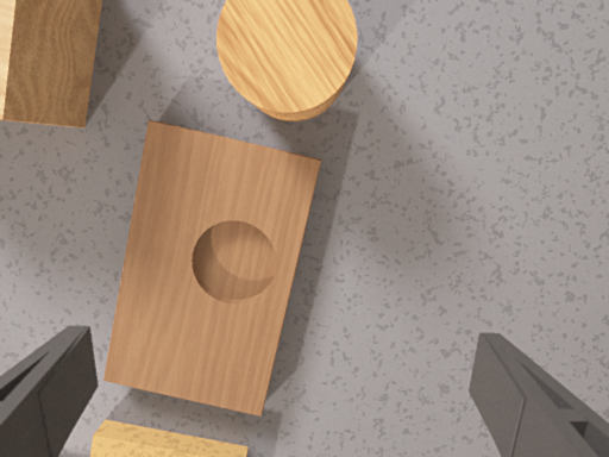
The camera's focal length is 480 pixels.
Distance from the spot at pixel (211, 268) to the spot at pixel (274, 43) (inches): 4.0 in
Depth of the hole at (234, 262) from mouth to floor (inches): 0.2 in
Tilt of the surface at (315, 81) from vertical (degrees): 90°
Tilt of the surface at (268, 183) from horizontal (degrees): 0°
